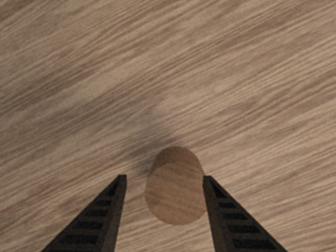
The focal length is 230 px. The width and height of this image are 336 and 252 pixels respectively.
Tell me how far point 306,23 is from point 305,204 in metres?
0.14

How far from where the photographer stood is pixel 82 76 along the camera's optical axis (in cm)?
19.2

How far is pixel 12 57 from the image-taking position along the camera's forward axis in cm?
19.1

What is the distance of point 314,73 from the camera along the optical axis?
0.621ft

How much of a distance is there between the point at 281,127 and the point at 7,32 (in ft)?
0.80

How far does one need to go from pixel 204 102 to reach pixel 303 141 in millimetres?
87

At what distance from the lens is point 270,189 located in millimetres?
200

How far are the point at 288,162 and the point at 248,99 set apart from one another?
0.06m

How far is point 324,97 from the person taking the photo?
19.1cm

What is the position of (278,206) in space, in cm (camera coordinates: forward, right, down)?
(20.1, 9.5, 6.9)

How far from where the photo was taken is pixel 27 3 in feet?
0.61

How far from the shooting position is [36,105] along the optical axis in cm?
19.5

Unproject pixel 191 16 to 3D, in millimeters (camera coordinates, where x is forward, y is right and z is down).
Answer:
(186, 18, -86)

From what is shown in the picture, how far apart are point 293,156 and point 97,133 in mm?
166

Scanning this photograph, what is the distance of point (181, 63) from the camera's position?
190 mm

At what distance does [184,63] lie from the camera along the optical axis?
7.47 inches

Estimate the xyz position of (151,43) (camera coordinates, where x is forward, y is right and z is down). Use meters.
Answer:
(0.189, -0.014, -0.067)

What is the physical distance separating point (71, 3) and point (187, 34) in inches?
3.83
